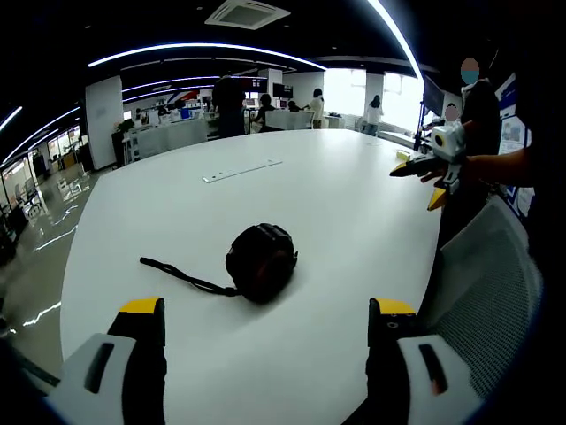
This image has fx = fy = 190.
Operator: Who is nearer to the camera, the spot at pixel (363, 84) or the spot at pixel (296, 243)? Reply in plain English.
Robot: The spot at pixel (296, 243) is in front.
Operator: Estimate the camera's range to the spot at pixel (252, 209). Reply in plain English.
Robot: 15.9 in.
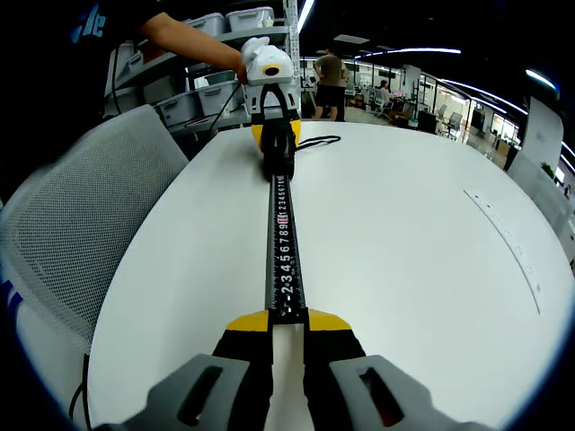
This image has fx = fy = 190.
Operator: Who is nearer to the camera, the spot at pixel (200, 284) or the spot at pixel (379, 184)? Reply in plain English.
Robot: The spot at pixel (200, 284) is in front.
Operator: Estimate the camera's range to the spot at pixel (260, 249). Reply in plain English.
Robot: 7.2 in.
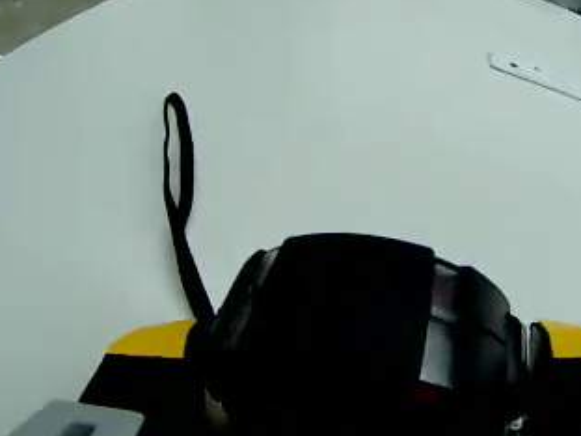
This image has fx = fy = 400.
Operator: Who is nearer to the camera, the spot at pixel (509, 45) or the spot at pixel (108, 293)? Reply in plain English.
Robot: The spot at pixel (108, 293) is in front.
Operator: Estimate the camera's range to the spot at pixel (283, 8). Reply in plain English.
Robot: 15.6 in.
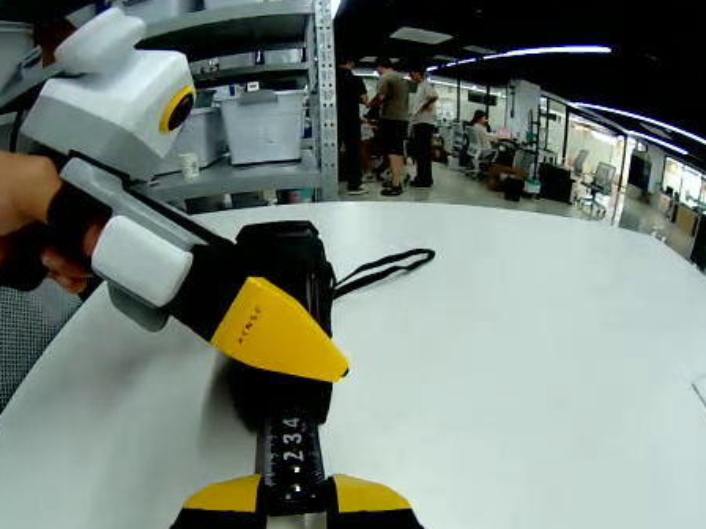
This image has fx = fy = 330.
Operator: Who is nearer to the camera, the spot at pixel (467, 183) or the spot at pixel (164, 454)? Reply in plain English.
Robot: The spot at pixel (164, 454) is in front.
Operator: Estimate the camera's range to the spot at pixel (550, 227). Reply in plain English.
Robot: 19.6 in.
